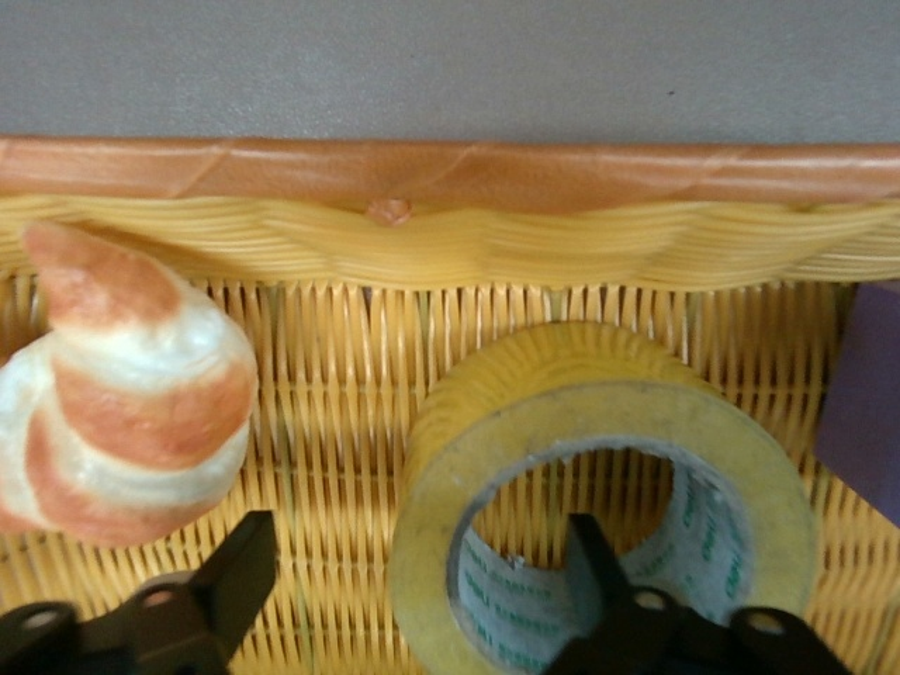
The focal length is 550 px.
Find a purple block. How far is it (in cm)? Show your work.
Pixel: (858, 443)
Opposite edges: (857, 294), (857, 491)
Apparent span = 491 - 294 = 197 px
Actual span ~ 5.9 cm
Depth = focal length * actual span / apparent span = 550 * 5.9 / 197 = 16.5 cm
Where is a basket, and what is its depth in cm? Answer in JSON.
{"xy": [367, 263], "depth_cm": 14.7}
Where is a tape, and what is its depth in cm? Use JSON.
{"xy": [557, 390], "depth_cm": 12.7}
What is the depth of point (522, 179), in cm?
10.4
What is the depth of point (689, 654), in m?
0.10
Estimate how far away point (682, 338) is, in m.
0.17
